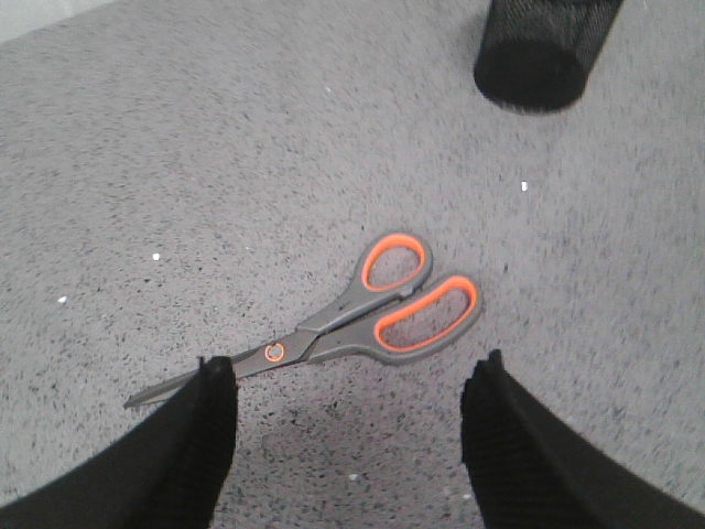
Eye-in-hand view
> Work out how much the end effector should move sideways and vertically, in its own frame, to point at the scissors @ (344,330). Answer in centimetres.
left 0.2cm and down 7.8cm
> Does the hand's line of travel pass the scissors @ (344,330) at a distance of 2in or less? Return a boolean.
false
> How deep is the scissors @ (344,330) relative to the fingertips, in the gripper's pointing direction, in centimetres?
16.6cm
